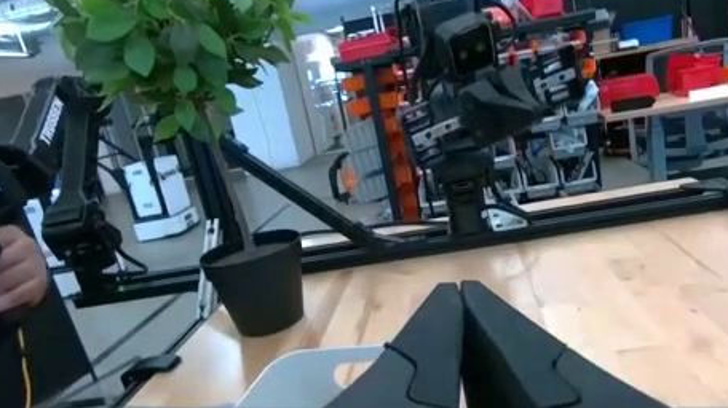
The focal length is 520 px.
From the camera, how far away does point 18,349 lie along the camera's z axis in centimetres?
237.8

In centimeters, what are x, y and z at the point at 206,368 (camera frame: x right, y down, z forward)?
(-17.1, 18.1, 57.7)

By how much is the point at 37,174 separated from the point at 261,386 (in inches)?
22.14

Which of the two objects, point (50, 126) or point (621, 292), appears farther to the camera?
point (50, 126)

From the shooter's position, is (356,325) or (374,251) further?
(374,251)

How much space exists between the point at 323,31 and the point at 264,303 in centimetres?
487.3

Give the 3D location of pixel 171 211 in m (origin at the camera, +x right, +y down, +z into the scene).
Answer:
(-1.825, 0.072, 5.101)

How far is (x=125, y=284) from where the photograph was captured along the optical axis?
2.912 ft

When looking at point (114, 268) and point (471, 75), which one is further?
point (114, 268)

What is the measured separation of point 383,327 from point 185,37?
0.353 metres

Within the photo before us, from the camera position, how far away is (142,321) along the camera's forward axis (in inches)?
127.42

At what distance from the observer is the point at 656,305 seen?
0.489 m

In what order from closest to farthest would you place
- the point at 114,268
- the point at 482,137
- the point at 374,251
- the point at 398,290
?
1. the point at 482,137
2. the point at 398,290
3. the point at 374,251
4. the point at 114,268

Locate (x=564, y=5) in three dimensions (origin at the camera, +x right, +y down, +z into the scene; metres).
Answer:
(0.931, -0.923, 2.350)

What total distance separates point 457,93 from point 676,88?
248.0 cm

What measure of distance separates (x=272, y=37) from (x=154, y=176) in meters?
4.742

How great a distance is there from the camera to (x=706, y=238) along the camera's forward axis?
0.608m

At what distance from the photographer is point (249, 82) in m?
0.569

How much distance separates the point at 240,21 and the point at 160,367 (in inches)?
15.15

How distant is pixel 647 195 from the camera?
2.491ft

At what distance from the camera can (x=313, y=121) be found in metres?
5.222

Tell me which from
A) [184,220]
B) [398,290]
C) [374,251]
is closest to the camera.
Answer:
[398,290]

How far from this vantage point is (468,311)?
0.087 meters
